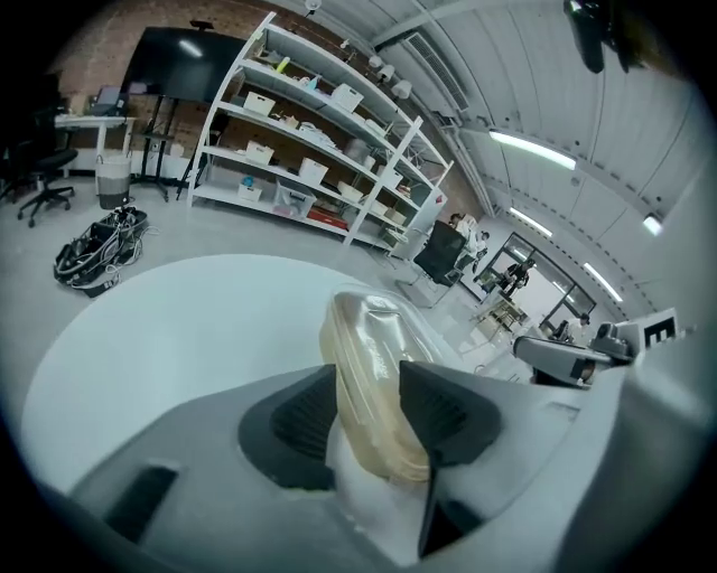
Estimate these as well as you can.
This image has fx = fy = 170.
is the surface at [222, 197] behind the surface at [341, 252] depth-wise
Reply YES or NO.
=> NO
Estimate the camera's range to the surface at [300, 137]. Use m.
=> 1.41 metres
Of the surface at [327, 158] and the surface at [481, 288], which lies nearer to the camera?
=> the surface at [327, 158]
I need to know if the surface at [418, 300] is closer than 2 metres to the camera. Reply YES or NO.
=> NO
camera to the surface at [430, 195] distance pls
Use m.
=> 2.78 metres
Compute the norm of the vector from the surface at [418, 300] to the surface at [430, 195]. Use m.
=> 1.93 metres
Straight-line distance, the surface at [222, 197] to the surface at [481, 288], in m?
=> 7.14 metres
